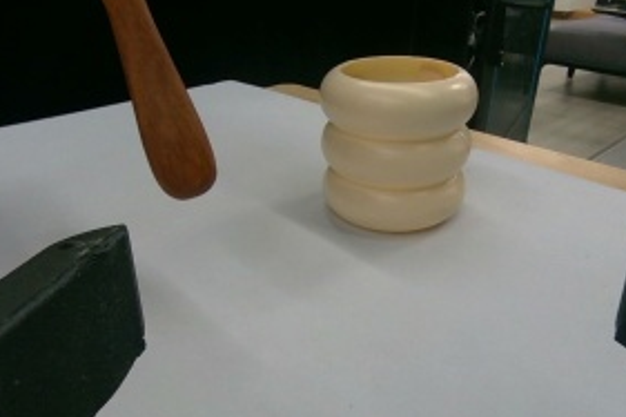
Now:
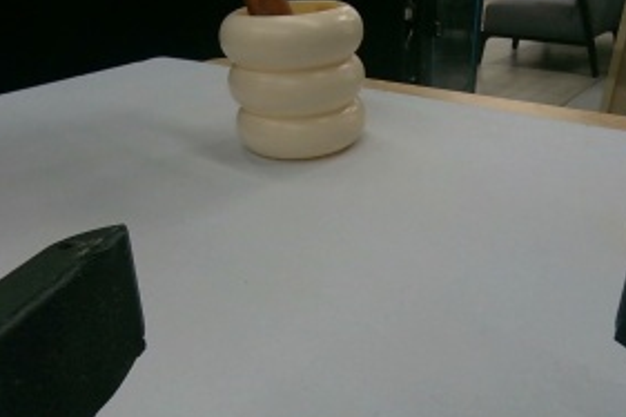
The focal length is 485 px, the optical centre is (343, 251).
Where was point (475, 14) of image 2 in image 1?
[539, 45]
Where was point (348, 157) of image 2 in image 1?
[443, 233]
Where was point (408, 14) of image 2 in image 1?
[472, 39]
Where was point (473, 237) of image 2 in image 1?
[606, 368]
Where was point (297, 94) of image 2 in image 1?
[399, 167]
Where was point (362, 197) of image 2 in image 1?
[466, 293]
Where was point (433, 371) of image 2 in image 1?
out of view
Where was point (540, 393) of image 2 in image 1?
out of view
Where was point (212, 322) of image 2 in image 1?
out of view
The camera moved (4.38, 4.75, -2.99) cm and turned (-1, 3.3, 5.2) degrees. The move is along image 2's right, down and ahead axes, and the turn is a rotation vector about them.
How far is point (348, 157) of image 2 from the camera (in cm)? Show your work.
Same point in image 1: (443, 233)
Lens distortion: small
Without the rotation = (443, 233) rotated by (1, -3.3, -5.2) degrees = (412, 217)
Disparity in x = 412 - 348 = 64 px
Pixels from centre = 412 - 343 = 69 px
Depth = (focal length * move right - pixels from centre * move ahead) / disparity = (485 * 4.38 - 69 * (-2.99)) / 64 = (2124.3 - (-206.31)) / 64 = 2330.61 / 64 = 36.4 cm
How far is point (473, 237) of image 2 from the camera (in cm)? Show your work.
Same point in image 1: (606, 368)
Lens distortion: small
Without the rotation = (606, 368) rotated by (1, -3.3, -5.2) degrees = (579, 334)
Disparity in x = 579 - 473 = 106 px
Pixels from centre = 579 - 343 = 236 px
Depth = (focal length * move right - pixels from centre * move ahead) / disparity = (485 * 4.38 - 236 * (-2.99)) / 106 = (2124.3 - (-705.64)) / 106 = 2829.94 / 106 = 26.7 cm
